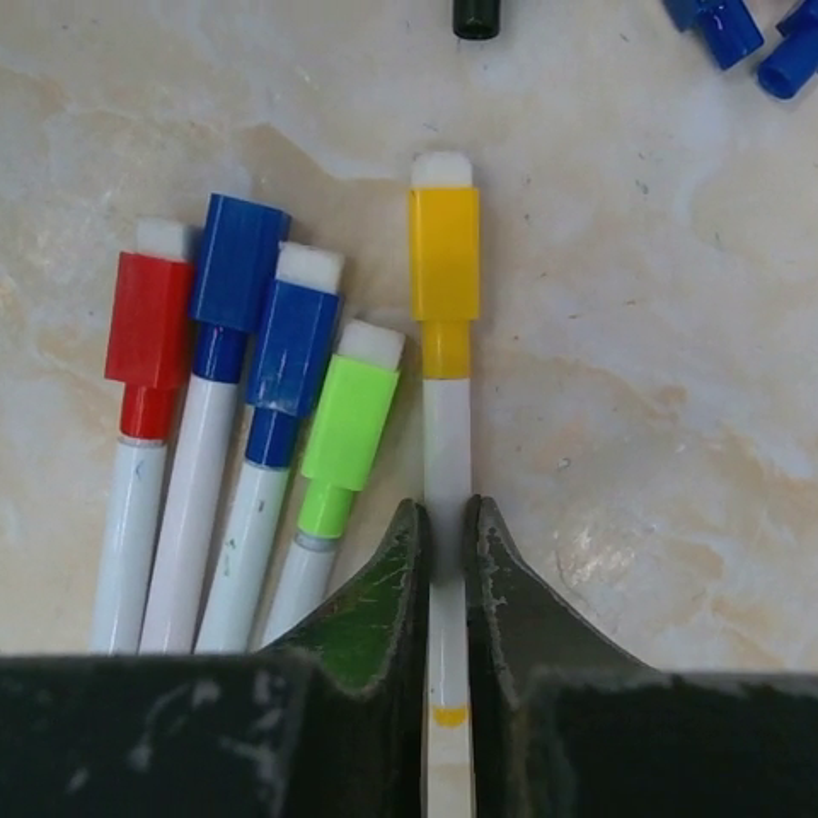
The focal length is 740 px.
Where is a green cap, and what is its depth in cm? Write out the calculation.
Pixel: (355, 401)
Endpoints: (316, 535), (366, 364)
Apparent span = sqrt((366 - 316)^2 + (535 - 364)^2) = 178 px
Real span ≈ 3.5 cm
Distance = focal length * real span / apparent span = 740 * 3.5 / 178 = 14.6 cm
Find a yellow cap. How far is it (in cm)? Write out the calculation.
Pixel: (440, 205)
Endpoints: (443, 188), (446, 379)
Apparent span = sqrt((446 - 443)^2 + (379 - 188)^2) = 191 px
Real span ≈ 3.4 cm
Distance = focal length * real span / apparent span = 740 * 3.4 / 191 = 13.2 cm
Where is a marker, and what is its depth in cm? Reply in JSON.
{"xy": [300, 314], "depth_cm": 13.2}
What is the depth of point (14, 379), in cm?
14.2
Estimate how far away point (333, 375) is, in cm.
13.5
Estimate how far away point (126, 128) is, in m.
0.137
